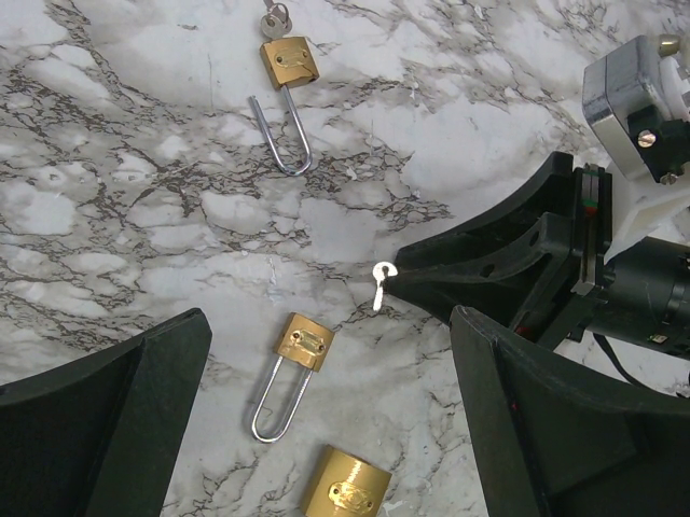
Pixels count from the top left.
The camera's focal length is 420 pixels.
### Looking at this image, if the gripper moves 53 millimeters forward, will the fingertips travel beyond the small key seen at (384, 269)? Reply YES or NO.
NO

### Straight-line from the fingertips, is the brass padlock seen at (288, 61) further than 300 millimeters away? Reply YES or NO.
NO

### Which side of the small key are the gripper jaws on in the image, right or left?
left

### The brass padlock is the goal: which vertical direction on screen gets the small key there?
up

